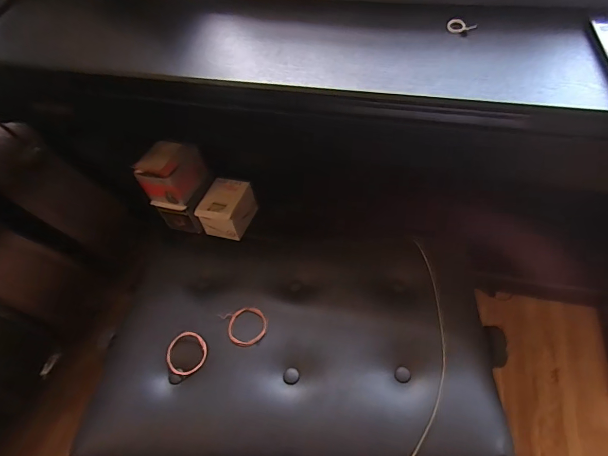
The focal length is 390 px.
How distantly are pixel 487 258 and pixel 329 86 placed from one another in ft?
2.73

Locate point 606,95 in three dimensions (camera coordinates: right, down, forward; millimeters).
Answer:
(372, -163, 449)

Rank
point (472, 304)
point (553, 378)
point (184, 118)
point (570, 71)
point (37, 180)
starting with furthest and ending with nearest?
point (184, 118), point (37, 180), point (553, 378), point (472, 304), point (570, 71)

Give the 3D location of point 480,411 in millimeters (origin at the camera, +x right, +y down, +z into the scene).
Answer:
(221, 230, 469)

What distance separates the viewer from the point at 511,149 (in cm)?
97.6

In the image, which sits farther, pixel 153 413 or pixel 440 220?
pixel 440 220

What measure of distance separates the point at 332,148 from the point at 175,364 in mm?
619

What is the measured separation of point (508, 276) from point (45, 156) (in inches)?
53.04

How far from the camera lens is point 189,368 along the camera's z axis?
1.803ft

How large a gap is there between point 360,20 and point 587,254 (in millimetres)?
874

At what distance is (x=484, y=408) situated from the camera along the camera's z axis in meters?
0.47

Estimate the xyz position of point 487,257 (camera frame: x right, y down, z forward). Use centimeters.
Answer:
(54.9, 8.7, 111.2)

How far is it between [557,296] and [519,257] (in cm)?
16.2

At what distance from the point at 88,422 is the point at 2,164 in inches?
30.59

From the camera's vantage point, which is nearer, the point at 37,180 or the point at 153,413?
the point at 153,413

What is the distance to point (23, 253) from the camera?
43.04 inches

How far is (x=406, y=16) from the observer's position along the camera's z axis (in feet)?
2.06

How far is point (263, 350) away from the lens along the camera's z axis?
21.41 inches

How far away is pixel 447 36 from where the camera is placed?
1.809ft

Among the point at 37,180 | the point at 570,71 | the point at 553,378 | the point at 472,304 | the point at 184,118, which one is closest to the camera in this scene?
the point at 570,71

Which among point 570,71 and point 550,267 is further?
point 550,267

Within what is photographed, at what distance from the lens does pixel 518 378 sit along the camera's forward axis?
0.99 metres

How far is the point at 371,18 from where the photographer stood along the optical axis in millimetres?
639
